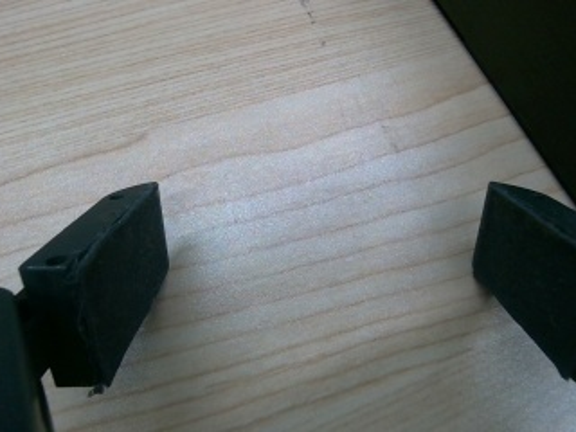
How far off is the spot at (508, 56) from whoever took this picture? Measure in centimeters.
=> 11.4 centimeters
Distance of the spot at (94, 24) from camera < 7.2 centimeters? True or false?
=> false
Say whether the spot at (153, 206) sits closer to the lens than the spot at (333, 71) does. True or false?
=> true
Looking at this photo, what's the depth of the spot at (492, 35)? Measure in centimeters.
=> 11.7 centimeters
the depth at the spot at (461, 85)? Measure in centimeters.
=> 12.5 centimeters
